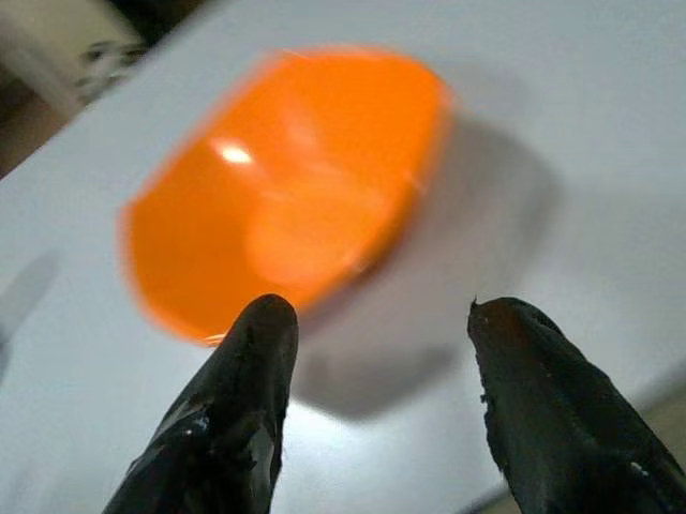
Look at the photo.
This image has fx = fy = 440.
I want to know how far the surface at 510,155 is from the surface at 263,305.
around 6.7 inches
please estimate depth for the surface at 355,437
around 7.3 inches
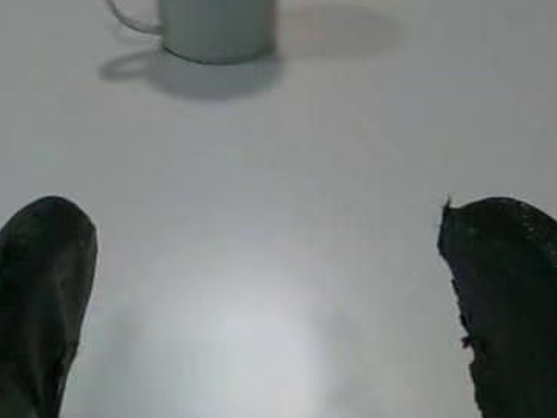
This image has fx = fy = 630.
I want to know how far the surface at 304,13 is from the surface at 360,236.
around 8.6 inches
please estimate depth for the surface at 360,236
around 10.4 inches
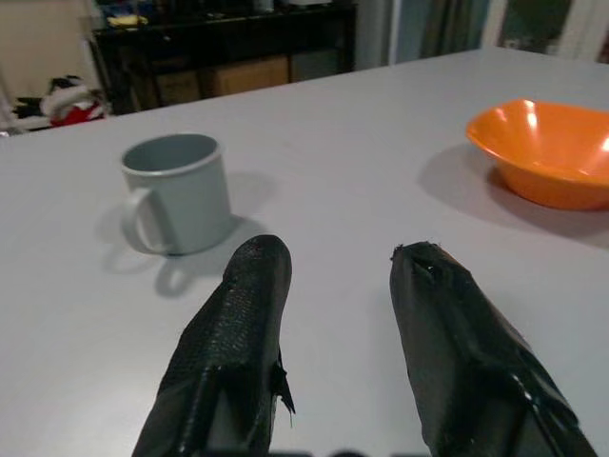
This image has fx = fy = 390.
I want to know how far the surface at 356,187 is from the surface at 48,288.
around 11.2 inches
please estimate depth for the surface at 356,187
around 15.8 inches
